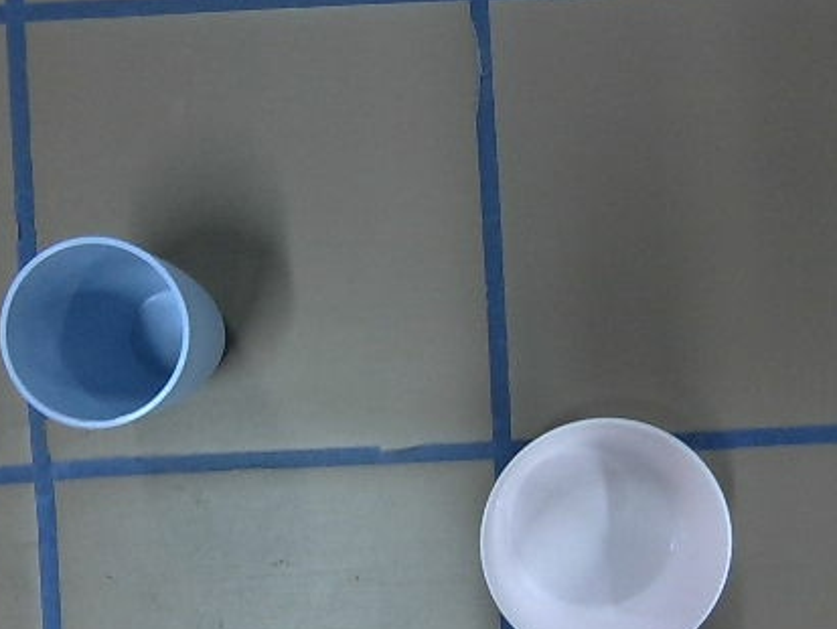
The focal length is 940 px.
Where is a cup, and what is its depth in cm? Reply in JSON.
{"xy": [112, 335], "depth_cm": 46.8}
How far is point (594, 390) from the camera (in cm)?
48.2
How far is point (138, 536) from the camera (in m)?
0.485
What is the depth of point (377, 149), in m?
0.477
